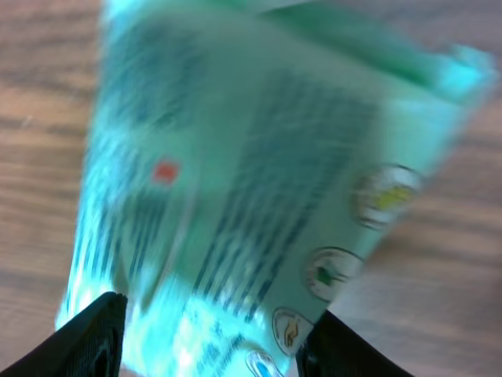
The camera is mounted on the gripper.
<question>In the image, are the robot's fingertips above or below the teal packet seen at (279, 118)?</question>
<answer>The robot's fingertips appear below the teal packet seen at (279, 118) in the image.</answer>
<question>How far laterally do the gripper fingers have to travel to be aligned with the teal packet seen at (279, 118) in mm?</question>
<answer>Roughly 18 millimetres to the right for the teal packet.</answer>
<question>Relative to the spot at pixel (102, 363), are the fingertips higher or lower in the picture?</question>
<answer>In the picture, the fingertips appear higher than the spot at pixel (102, 363).</answer>
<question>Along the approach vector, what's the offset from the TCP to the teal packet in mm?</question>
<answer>Roughly 16 millimetres ahead of the tips.</answer>
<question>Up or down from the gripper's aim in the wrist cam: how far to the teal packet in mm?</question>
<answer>You need 51 millimetres up.</answer>
